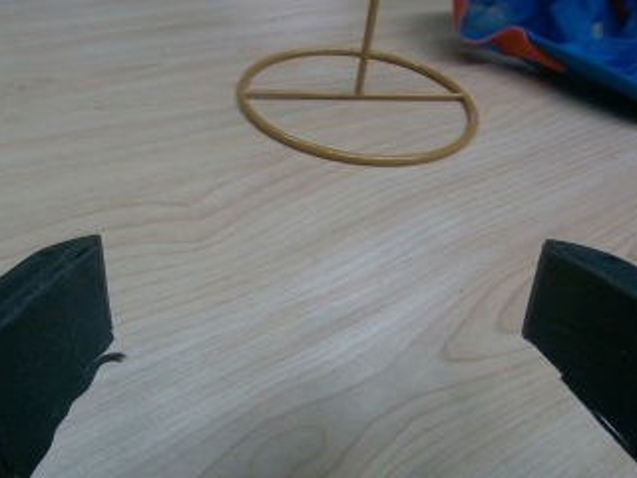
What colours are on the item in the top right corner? It is blue with orange-red parts.
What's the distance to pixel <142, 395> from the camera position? About 0.13 m.
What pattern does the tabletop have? light wood grain
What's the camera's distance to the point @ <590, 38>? About 0.37 m.
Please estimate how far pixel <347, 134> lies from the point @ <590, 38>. About 0.25 m.
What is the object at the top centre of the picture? a wire stand with a round base
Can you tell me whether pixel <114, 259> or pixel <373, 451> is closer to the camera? Pixel <373, 451>.
